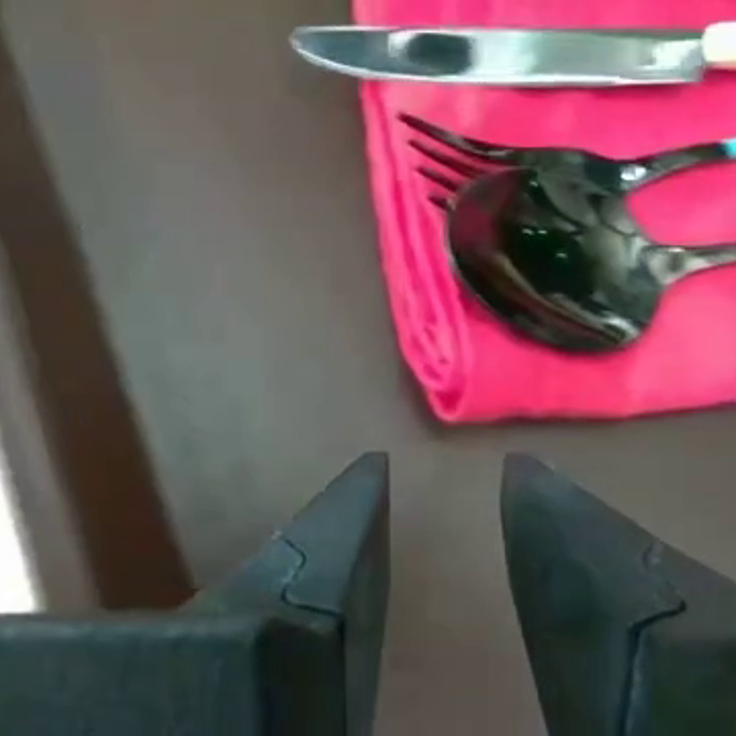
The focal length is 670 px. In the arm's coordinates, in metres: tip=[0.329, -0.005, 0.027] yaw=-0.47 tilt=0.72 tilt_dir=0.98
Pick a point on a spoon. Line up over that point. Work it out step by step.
Spoon: at (569, 272)
Spot straight below the gripper: (429, 518)
Error right in the image ≈ 0.028 m
Error up in the image ≈ 0.050 m
Image right, in the arm's axes = (cos(yaw), sin(yaw)) = (cos(-0.47), sin(-0.47)) = (0.892, -0.453)
Image up, in the arm's axes = (-sin(yaw), cos(yaw)) = (0.453, 0.892)
Move = error right · image right + error up · image up = 0.028 · (0.892, -0.453) + 0.050 · (0.453, 0.892) = (0.048, 0.032) m
Target = tip + move = (0.329, -0.005) + (0.048, 0.032) = (0.377, 0.027) m
Distance to move = √(0.048² + 0.032²) = 0.058 m
Lined up before moving (within 0.02 m)? 0.058 ≥ 0.02, so no
